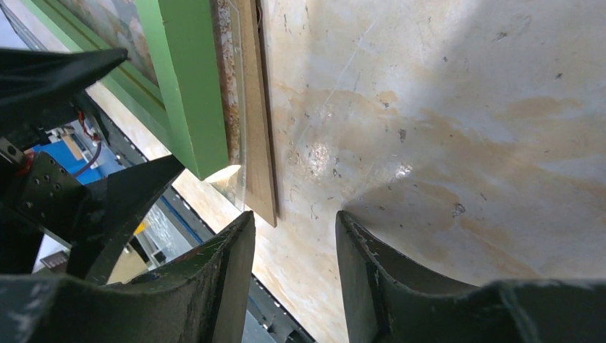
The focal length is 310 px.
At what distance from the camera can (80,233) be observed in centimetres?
20.2

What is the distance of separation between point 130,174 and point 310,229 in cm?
14.1

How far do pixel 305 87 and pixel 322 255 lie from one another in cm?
10.5

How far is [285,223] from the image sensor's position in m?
0.201

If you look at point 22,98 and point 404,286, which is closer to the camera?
point 404,286

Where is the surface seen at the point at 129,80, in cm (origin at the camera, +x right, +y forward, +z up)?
(-12.3, 22.1, 6.4)

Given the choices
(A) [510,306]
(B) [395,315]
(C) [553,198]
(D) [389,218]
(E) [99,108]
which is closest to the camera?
(A) [510,306]

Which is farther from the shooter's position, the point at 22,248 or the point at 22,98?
the point at 22,248

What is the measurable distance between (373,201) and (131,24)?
189 mm

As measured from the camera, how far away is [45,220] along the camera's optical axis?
0.186m

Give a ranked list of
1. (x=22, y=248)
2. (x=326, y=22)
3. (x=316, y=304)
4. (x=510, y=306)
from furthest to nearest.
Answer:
(x=316, y=304), (x=22, y=248), (x=326, y=22), (x=510, y=306)

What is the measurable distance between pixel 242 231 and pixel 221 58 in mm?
77

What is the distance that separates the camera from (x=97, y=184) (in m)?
0.227

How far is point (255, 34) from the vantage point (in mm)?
121

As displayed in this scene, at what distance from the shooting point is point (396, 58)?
0.288 ft

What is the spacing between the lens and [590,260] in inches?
3.10

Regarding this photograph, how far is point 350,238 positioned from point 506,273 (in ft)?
0.167

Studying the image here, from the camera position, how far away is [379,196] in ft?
0.405

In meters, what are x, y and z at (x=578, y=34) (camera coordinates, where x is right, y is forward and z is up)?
(0.052, 0.059, 0.026)

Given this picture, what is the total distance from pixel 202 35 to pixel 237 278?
9.5 centimetres

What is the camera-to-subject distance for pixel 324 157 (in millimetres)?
135

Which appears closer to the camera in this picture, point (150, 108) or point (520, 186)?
point (520, 186)

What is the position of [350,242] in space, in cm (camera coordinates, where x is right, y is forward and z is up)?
(1.6, 10.4, -2.4)
